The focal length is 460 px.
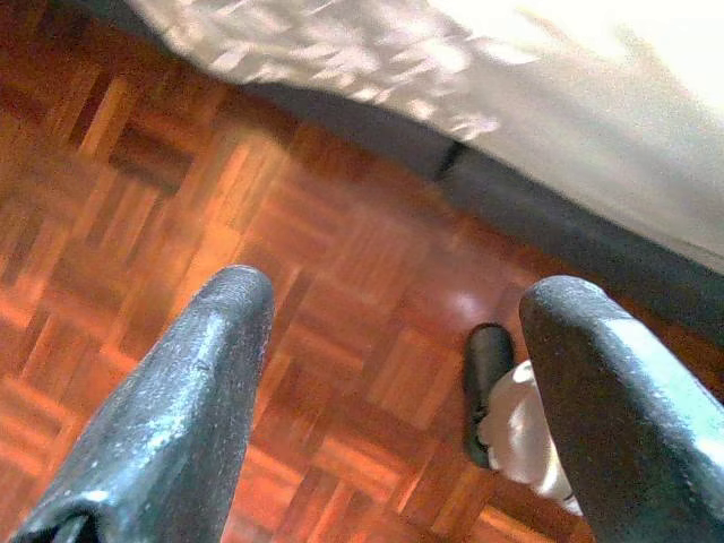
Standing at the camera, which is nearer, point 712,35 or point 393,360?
point 712,35

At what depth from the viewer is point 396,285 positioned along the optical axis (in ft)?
2.240

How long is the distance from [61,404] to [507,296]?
729mm

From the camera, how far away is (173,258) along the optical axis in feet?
2.348

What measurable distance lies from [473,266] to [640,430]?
62.4 centimetres

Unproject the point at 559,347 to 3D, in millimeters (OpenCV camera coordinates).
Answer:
(37, 14, 86)

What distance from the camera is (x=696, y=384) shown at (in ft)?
0.202

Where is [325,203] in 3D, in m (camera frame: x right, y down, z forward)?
(-0.056, -0.103, 0.689)

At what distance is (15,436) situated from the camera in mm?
751

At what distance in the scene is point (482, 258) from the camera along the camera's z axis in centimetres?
67.0

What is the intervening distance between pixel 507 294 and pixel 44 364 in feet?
2.446

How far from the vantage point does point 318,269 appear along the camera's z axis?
2.280 ft

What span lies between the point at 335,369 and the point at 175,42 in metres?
0.477

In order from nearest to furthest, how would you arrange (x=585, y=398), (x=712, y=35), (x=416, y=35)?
(x=585, y=398) → (x=712, y=35) → (x=416, y=35)

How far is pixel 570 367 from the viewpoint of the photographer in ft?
0.265

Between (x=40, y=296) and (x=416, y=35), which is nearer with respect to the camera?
(x=416, y=35)

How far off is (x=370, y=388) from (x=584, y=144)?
48.6cm

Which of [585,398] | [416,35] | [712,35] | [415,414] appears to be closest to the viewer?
[585,398]

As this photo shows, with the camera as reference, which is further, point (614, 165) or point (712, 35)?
point (614, 165)

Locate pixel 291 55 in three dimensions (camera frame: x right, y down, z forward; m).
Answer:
(-0.055, -0.167, 0.350)

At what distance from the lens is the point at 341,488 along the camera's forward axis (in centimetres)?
69.4

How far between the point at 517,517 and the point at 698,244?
507 millimetres

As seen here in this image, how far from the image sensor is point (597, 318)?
0.076 metres
